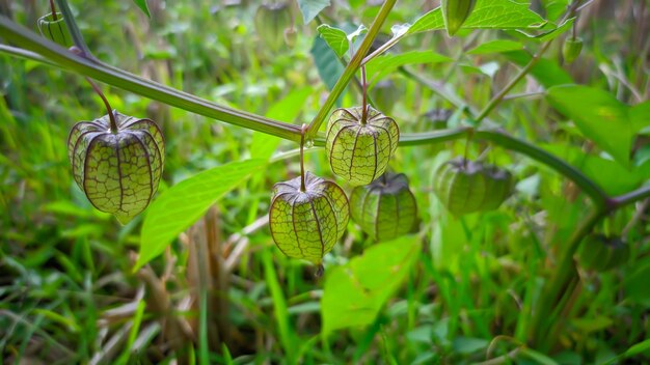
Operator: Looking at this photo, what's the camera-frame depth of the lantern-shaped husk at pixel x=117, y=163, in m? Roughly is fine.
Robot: 0.22 metres
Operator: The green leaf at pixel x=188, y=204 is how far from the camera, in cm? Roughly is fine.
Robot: 26 centimetres
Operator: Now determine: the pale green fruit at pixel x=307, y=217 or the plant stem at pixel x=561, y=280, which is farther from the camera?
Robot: the plant stem
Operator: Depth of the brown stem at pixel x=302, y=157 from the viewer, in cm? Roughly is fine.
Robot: 22 centimetres
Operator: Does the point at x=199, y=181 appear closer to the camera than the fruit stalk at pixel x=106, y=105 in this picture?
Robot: no
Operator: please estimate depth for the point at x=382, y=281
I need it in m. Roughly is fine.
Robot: 0.33 metres
